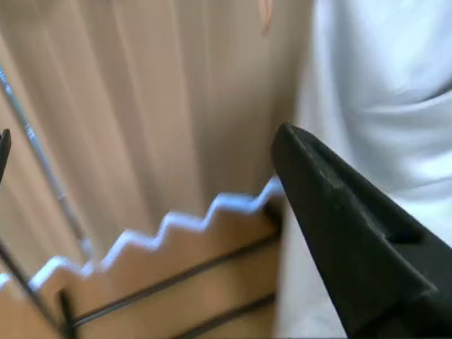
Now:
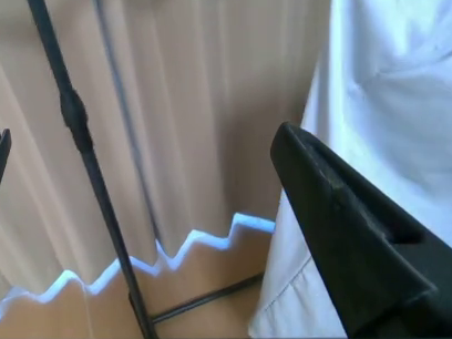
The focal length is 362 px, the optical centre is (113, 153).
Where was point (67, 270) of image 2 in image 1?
out of view
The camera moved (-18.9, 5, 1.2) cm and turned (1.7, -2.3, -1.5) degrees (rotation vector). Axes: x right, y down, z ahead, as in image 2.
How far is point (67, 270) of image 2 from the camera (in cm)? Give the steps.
Match in image 1: out of view, so can't triangulate
Estimated depth ≈ 114.6 cm
